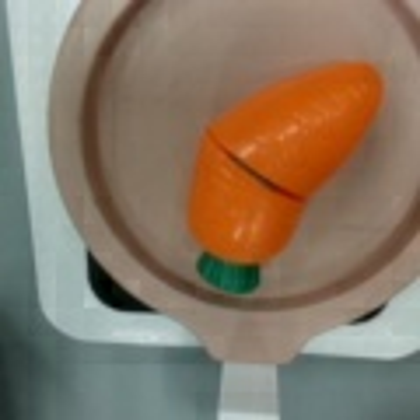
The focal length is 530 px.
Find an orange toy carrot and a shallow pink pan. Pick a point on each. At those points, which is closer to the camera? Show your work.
Orange toy carrot: at (281, 162), depth ~ 13.6 cm
Shallow pink pan: at (131, 96), depth ~ 16.8 cm
Compare the depths: 13.6 < 16.8
Closer to the camera: orange toy carrot
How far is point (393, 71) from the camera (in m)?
0.159
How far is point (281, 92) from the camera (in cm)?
14.1
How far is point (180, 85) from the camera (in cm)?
16.6
